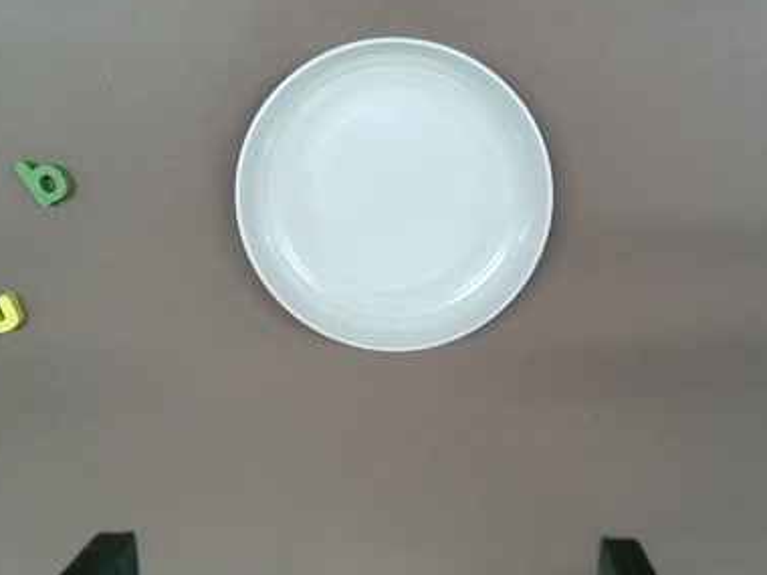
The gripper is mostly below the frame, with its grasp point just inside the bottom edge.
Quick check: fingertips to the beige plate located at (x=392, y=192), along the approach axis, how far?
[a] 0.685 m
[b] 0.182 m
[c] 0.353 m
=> [c] 0.353 m
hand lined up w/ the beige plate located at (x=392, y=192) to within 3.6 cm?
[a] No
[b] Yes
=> [a] No
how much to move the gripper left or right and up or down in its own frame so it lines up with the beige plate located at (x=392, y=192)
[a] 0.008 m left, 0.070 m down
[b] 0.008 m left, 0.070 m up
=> [b] 0.008 m left, 0.070 m up
